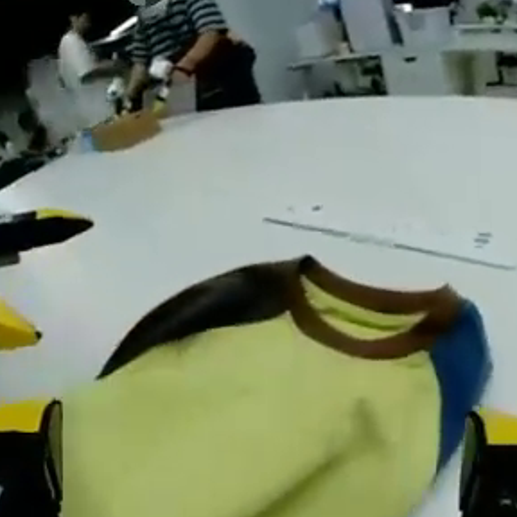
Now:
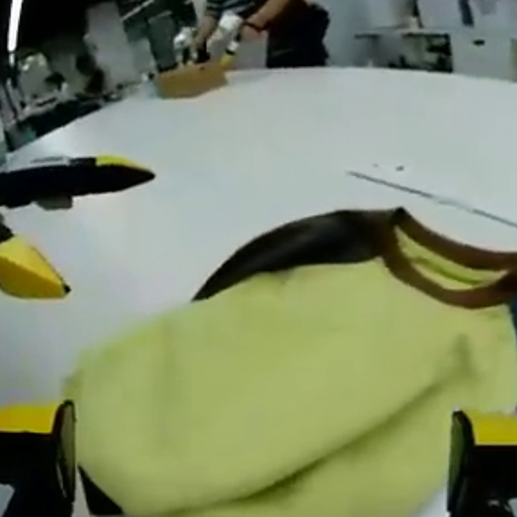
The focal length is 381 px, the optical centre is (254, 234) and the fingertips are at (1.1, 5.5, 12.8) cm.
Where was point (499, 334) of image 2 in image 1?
[419, 384]
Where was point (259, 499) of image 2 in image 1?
out of view
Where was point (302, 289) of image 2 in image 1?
[204, 356]
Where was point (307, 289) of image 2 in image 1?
[210, 356]
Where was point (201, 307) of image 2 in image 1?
[102, 385]
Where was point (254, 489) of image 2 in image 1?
out of view
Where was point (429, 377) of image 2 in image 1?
[343, 437]
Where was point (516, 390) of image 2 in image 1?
[436, 445]
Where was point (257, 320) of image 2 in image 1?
[158, 392]
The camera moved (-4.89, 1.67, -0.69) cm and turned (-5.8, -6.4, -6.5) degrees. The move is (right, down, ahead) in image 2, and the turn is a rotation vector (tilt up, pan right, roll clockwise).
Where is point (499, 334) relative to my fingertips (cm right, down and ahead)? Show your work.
Match in image 1: (419, 384)
Lens distortion: too large to triangulate
Depth ~ 20.4 cm
Right of the camera ~ 15.9 cm
Down from the camera ~ 6.5 cm
Offset = (right, down, depth) - fingertips = (15.9, 6.5, 20.4) - (1.1, 5.5, 12.8) = (14.8, 1.0, 7.6) cm
Would the fingertips close on that exact spot? no
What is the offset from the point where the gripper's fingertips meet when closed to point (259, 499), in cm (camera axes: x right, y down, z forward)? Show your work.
Match in image 1: out of view, so can't triangulate
Depth ~ 14.3 cm
Right of the camera ~ 0.2 cm
Down from the camera ~ 12.1 cm
Offset = (right, down, depth) - fingertips = (0.2, 12.1, 14.3) - (1.1, 5.5, 12.8) = (-0.9, 6.6, 1.5) cm
Would the fingertips close on that exact spot? no
